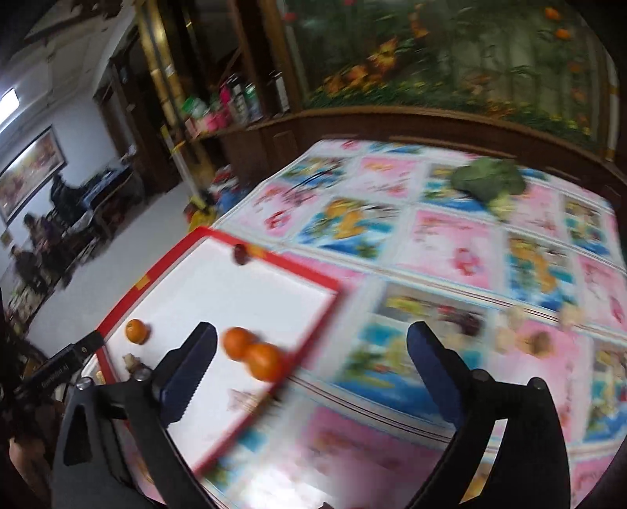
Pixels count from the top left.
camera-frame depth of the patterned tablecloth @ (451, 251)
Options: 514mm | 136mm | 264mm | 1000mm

264mm

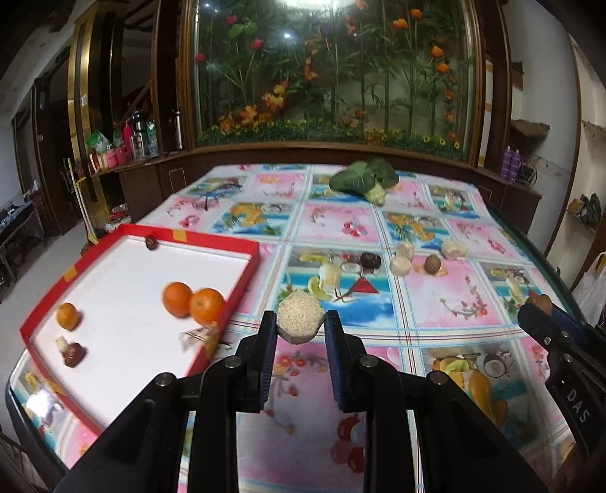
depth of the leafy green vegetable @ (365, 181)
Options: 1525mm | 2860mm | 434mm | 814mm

434mm

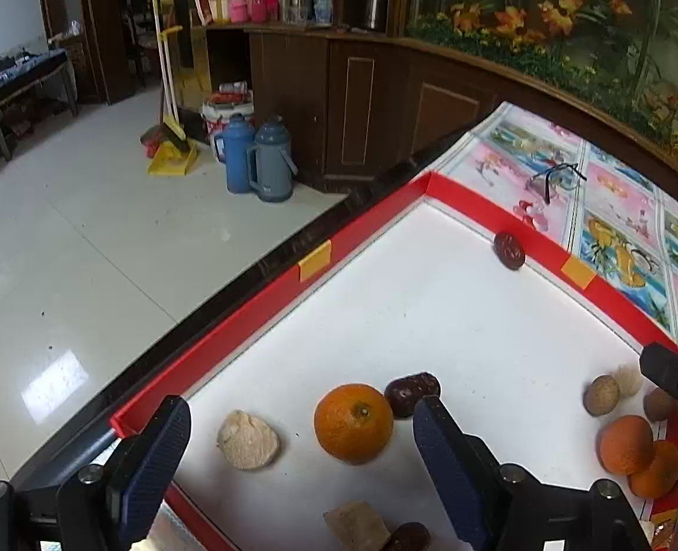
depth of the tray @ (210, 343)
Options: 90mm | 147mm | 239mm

147mm

